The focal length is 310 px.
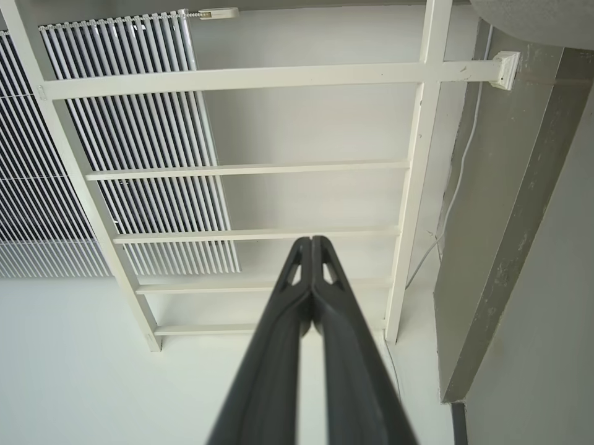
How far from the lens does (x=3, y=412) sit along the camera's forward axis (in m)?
1.067

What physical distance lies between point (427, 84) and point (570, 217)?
1.231 ft

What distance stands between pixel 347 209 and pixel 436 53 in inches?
22.19

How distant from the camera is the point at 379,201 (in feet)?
3.391

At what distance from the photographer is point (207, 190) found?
2.749ft

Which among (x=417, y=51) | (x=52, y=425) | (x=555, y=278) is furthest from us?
(x=52, y=425)

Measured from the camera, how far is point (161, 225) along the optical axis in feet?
2.976

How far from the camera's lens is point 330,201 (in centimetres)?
104.3

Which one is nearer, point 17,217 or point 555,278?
point 555,278

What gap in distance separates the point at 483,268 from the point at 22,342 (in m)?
1.616

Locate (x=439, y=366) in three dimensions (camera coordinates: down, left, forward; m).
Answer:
(0.492, -0.486, 1.018)

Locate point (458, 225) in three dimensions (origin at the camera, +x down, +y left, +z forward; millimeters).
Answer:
(8, -463, 852)

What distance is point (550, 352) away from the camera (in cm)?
60.2

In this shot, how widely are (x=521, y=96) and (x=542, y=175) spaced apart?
159mm

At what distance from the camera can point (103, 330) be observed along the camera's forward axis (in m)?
1.147

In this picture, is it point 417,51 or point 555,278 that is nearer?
point 555,278

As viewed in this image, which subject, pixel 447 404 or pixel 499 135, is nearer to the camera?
pixel 499 135

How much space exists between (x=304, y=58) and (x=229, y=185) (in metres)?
0.455

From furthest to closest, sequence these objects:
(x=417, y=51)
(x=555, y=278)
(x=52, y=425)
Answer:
(x=52, y=425) → (x=417, y=51) → (x=555, y=278)

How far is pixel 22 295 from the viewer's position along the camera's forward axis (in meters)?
1.206

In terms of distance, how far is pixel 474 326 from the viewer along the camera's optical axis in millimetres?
796

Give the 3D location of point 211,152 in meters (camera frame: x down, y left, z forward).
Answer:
(-0.186, 0.226, 0.805)

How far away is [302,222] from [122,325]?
78.8 cm
